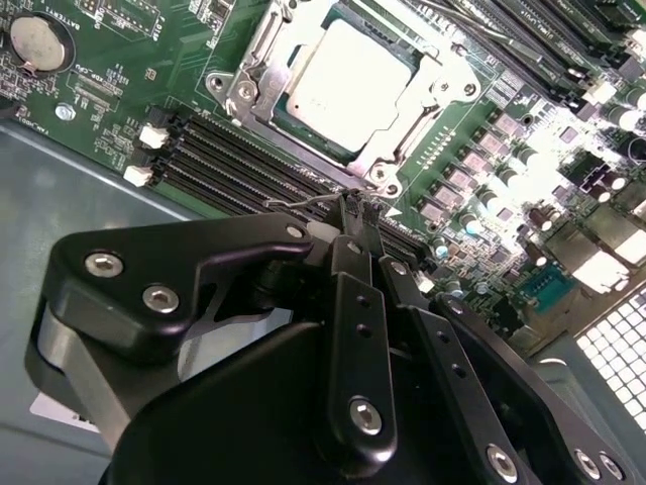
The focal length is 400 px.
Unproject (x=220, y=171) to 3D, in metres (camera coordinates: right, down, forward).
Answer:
(-0.048, -0.032, 0.190)

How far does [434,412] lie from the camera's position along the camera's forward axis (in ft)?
0.256

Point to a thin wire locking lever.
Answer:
(304, 203)

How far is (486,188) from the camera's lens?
0.651 ft

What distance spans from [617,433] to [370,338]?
15.4 cm

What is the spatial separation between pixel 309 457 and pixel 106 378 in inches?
1.40

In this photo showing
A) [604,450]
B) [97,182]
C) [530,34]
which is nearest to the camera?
[604,450]

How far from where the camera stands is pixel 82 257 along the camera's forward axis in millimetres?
72

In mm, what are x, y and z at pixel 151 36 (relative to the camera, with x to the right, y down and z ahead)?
(-69, -82, 161)

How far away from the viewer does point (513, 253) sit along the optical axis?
0.219 m

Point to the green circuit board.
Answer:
(132, 62)

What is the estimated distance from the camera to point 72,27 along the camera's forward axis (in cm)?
15.9

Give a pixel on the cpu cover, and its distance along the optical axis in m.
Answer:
(419, 115), 0.173 m

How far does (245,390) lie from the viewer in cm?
6.8

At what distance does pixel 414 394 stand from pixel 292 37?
136 millimetres

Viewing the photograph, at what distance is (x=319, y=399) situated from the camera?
0.068 m

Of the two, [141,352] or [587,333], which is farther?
[587,333]

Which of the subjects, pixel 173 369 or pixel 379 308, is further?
pixel 379 308

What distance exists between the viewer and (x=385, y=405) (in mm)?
68

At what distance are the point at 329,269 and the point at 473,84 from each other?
11.5 centimetres
